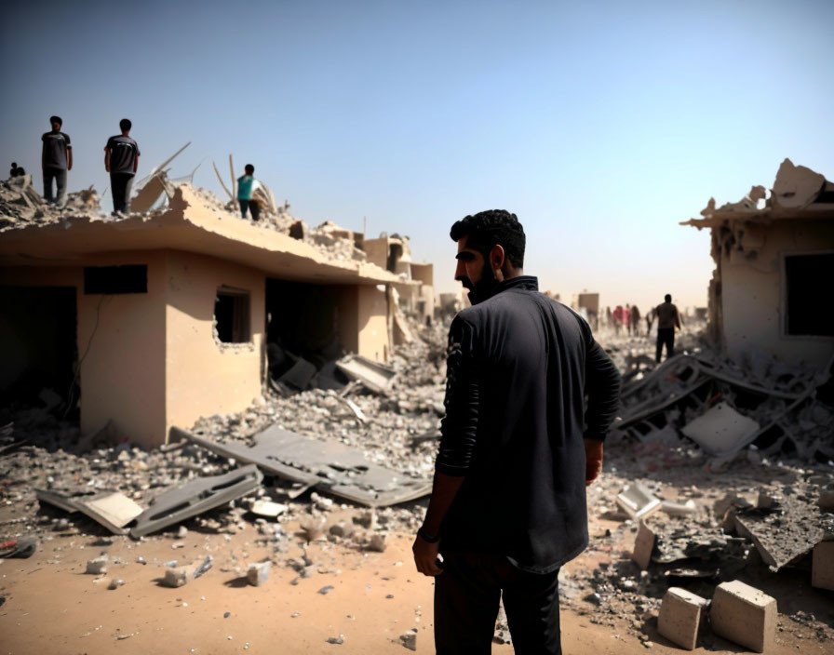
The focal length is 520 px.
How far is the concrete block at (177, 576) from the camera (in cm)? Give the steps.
Endpoints: (160, 579), (189, 579)
True size ≈ 20.1 cm
Size in pixels = 189 - 160 = 29 px
Distance = focal length * true size / size in pixels = 520 * 20.1 / 29 = 360.4 cm
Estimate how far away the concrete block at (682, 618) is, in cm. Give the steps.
Endpoints: (688, 591), (673, 644)
True size ≈ 31.6 cm
Size in pixels = sqrt((688 - 673)^2 + (644 - 591)^2) = 55 px
Distance = focal length * true size / size in pixels = 520 * 31.6 / 55 = 298.8 cm
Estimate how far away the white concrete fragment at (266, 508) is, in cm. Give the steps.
Endpoints: (252, 503), (287, 511)
True size ≈ 33.2 cm
Size in pixels = sqrt((287 - 252)^2 + (511 - 503)^2) = 36 px
Distance = focal length * true size / size in pixels = 520 * 33.2 / 36 = 479.6 cm
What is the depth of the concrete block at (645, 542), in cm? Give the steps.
Endpoints: (649, 526), (638, 567)
True size ≈ 31.4 cm
Size in pixels = sqrt((649 - 638)^2 + (567 - 526)^2) = 42 px
Distance = focal length * true size / size in pixels = 520 * 31.4 / 42 = 388.8 cm
